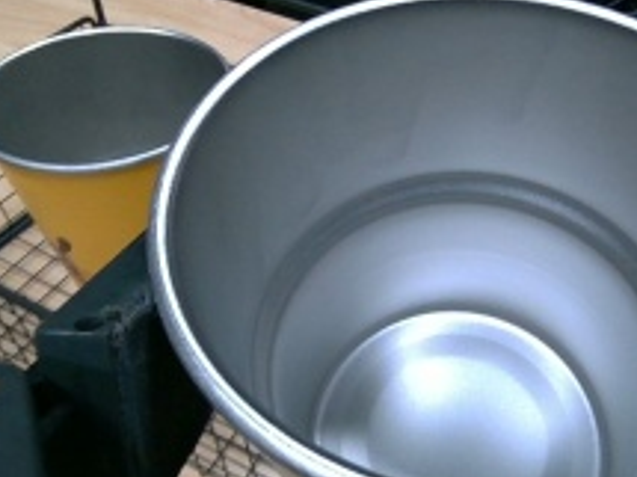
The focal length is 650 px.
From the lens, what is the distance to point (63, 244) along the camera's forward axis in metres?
0.24

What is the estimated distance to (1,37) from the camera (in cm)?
48.2

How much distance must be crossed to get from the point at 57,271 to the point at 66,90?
9.8 centimetres

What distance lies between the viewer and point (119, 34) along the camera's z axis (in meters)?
0.26

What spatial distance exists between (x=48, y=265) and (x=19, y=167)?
13.3 cm

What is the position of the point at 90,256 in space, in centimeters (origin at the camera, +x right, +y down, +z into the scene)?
(-7.8, 0.6, 24.0)

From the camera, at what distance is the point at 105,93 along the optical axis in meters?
0.27

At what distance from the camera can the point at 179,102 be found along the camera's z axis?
0.903ft

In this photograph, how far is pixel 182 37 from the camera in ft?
0.84

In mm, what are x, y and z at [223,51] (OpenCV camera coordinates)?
(-64, -131, 462)

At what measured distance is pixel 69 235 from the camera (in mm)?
231

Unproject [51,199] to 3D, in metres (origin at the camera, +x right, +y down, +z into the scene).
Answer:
(-0.082, -0.012, 0.216)

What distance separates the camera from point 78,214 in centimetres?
22.0

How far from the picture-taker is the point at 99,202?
0.21m
